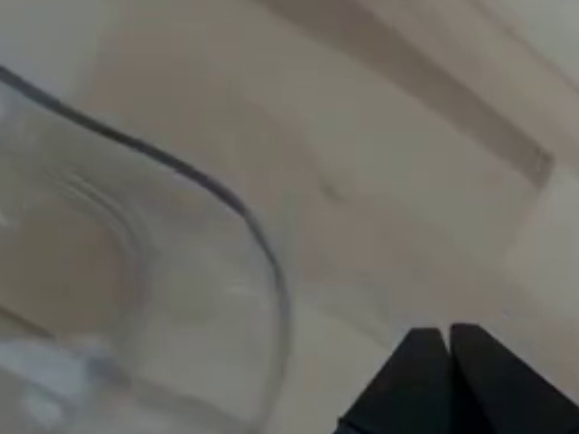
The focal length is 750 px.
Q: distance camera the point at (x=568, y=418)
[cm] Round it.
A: 7 cm from the camera.
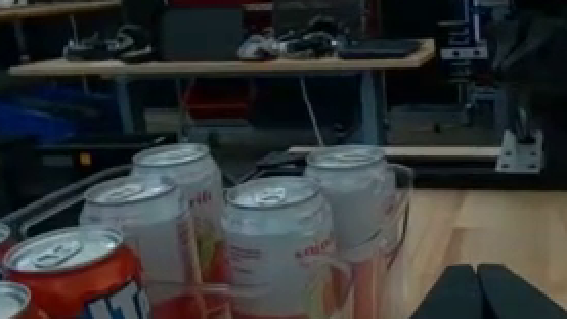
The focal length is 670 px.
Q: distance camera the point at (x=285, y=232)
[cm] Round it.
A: 37 cm from the camera.
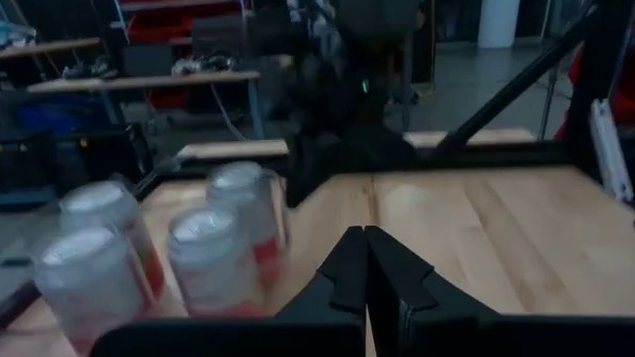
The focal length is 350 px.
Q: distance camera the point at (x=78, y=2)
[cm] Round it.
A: 358 cm from the camera.
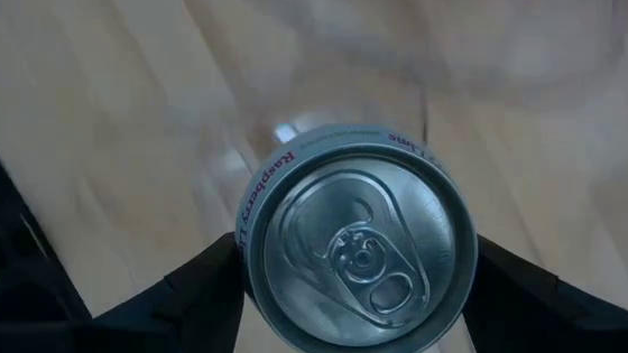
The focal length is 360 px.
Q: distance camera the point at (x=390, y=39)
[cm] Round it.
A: 25 cm from the camera.
